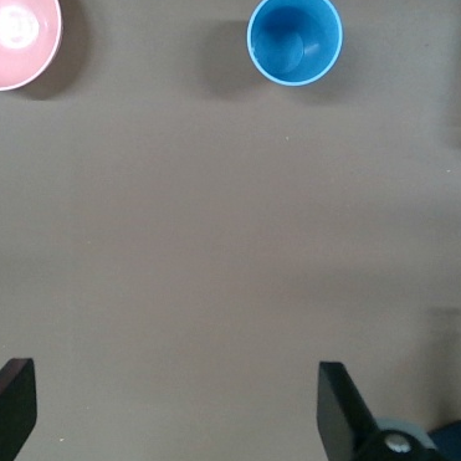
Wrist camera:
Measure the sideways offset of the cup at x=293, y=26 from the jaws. 9.8 cm to the right
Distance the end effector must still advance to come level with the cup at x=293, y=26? around 35.9 cm
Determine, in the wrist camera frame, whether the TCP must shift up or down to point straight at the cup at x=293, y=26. up
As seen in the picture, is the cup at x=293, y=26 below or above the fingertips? above
